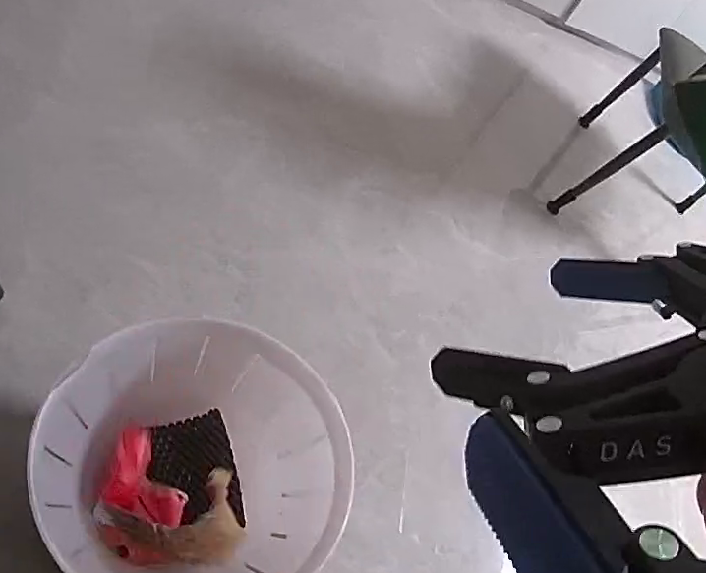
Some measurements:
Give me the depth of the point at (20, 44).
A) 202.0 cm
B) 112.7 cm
B) 112.7 cm
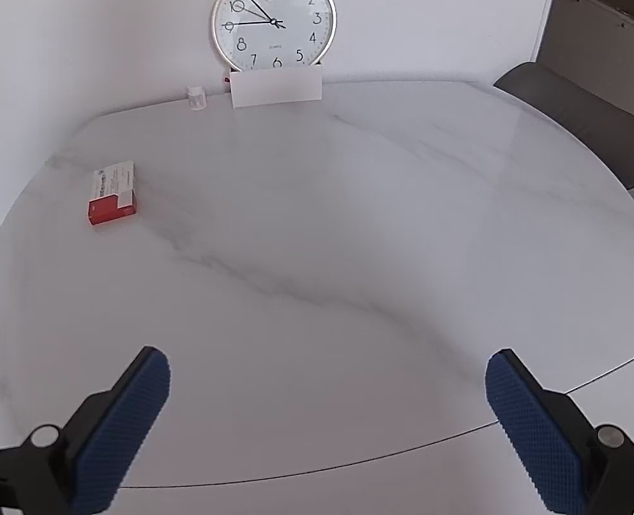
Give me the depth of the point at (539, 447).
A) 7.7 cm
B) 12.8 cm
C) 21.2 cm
A) 7.7 cm
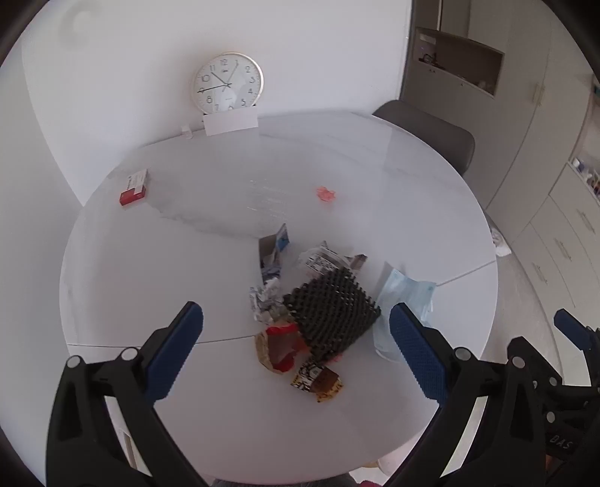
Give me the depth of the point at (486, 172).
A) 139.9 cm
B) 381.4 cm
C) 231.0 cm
A) 139.9 cm
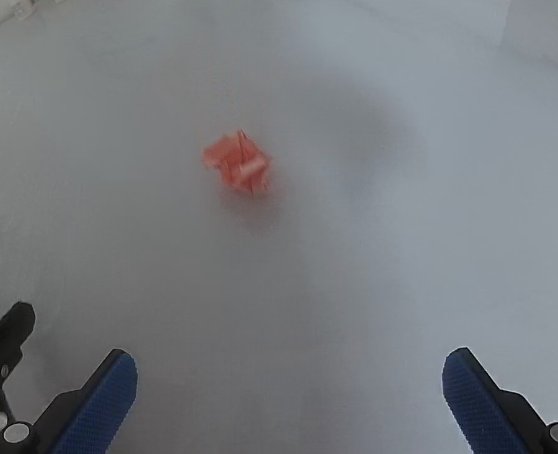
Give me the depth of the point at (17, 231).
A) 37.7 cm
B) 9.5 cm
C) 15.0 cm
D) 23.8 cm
D) 23.8 cm
